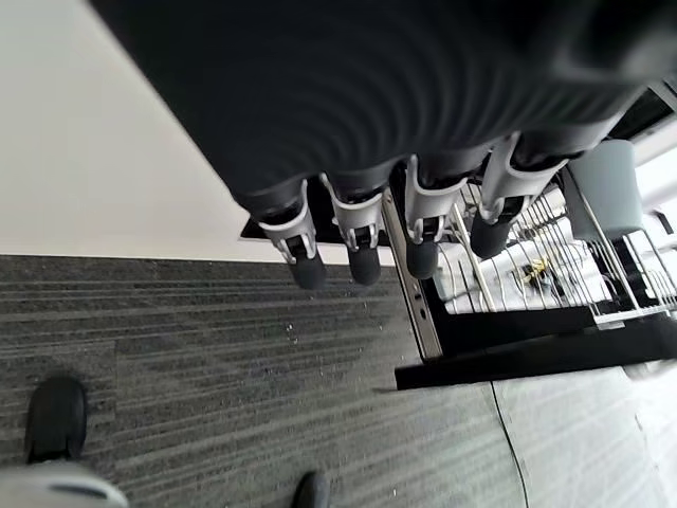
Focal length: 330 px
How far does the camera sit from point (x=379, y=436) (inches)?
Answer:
33.0 inches
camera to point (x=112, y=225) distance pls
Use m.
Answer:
0.528 meters
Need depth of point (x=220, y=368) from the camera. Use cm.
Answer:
62.0 centimeters
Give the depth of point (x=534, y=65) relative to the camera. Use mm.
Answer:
64 millimeters
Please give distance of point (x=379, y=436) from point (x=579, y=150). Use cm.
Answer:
86.5 centimeters
